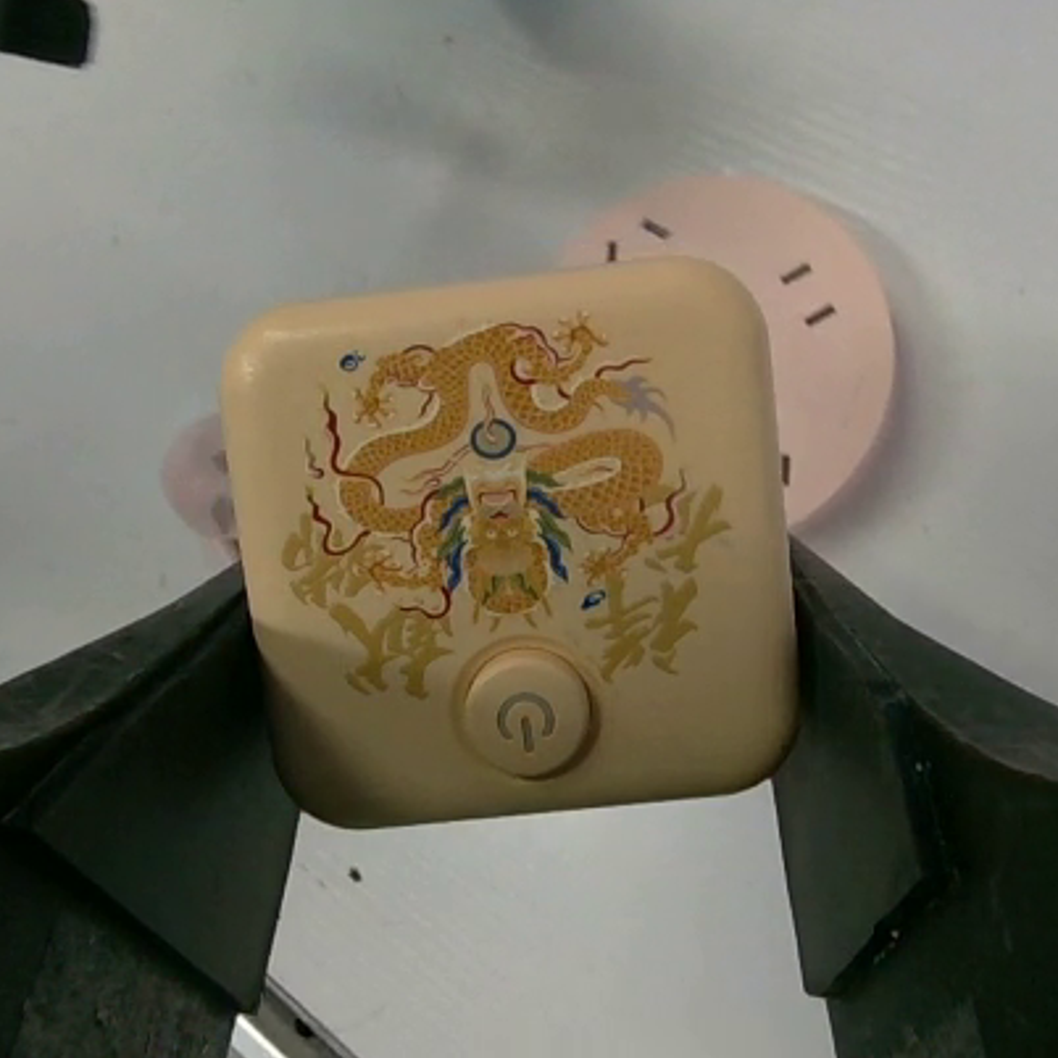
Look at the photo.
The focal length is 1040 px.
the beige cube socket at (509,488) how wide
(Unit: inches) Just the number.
2.1
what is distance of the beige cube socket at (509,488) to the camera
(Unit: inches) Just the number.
4.0
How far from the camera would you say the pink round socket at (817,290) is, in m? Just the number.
0.263
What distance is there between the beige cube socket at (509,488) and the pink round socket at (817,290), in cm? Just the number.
17.9
